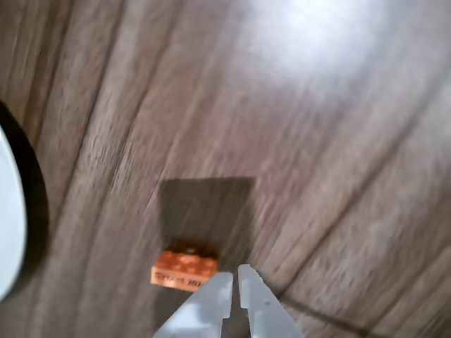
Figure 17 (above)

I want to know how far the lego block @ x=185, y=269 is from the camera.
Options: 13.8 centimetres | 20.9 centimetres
13.8 centimetres
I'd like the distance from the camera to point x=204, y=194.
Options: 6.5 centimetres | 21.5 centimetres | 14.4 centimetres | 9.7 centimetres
14.4 centimetres
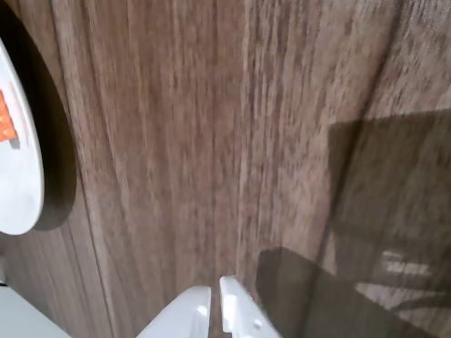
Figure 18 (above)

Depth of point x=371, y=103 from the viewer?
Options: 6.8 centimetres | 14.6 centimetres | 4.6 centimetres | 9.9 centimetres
9.9 centimetres
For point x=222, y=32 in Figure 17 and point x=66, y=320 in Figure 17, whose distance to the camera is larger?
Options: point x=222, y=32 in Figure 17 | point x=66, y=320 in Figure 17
point x=66, y=320 in Figure 17
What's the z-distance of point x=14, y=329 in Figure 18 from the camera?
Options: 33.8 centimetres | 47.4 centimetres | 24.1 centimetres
33.8 centimetres
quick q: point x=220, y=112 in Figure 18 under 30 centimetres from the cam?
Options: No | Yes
Yes
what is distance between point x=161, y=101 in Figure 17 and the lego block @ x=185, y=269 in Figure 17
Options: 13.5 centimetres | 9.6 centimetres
9.6 centimetres
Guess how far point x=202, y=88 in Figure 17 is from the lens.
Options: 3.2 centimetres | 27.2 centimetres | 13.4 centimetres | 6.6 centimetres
13.4 centimetres
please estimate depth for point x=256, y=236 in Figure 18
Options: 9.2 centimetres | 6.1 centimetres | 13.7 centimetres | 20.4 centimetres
13.7 centimetres
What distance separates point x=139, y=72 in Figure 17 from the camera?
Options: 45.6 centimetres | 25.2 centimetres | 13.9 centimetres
13.9 centimetres
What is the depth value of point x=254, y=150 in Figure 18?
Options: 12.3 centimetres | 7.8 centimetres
12.3 centimetres
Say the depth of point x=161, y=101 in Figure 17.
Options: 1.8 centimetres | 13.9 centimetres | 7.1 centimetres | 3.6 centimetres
13.9 centimetres
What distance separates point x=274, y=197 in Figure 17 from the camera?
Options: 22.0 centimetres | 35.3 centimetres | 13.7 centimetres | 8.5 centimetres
13.7 centimetres
